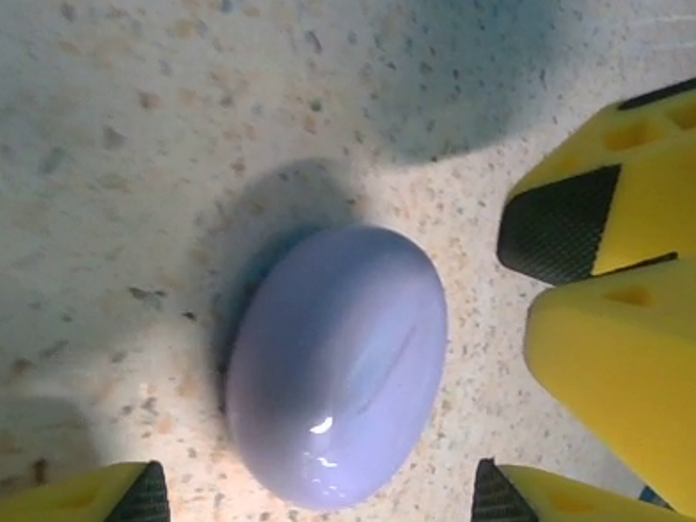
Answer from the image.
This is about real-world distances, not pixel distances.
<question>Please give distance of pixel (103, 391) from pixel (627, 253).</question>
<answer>0.100 metres</answer>
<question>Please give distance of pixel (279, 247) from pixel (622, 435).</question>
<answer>0.060 metres</answer>
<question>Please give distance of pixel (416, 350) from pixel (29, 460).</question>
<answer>0.064 metres</answer>
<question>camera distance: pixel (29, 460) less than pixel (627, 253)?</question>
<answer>yep</answer>
